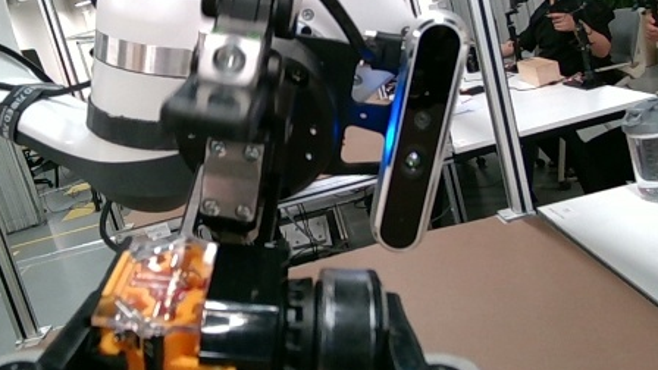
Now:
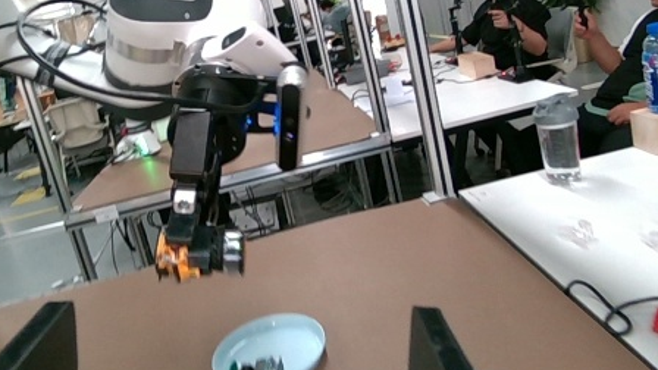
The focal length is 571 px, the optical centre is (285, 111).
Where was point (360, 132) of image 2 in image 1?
hidden
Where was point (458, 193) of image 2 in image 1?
[538, 209]
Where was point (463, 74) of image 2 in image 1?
[524, 81]
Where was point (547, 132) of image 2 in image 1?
[639, 142]
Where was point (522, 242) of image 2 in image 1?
[621, 266]
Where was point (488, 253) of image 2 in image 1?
[583, 278]
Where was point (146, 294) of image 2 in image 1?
hidden
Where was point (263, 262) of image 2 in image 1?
hidden
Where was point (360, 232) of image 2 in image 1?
[432, 253]
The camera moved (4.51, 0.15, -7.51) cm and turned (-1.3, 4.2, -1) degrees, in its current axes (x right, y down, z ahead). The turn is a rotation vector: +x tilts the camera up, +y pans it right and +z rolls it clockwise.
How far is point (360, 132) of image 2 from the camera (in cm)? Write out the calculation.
Match in image 1: hidden, so can't triangulate
Estimated depth ≈ 217.9 cm
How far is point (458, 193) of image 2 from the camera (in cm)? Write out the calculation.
Match in image 1: (538, 209)
Lens distortion: small
With the camera's turn undone = (538, 209) rotated by (1.3, -4.2, 1) degrees = (487, 197)
Shift in x = 487 - 458 = 29 px
Pixels from centre = 487 - 285 = 202 px
Depth = (focal length · move right - pixels from centre · move ahead) / shift = (571 · 4.51 - 202 · (-7.51)) / 29 = (2575.21 - (-1517.02)) / 29 = 4092.23 / 29 = 141.1 cm
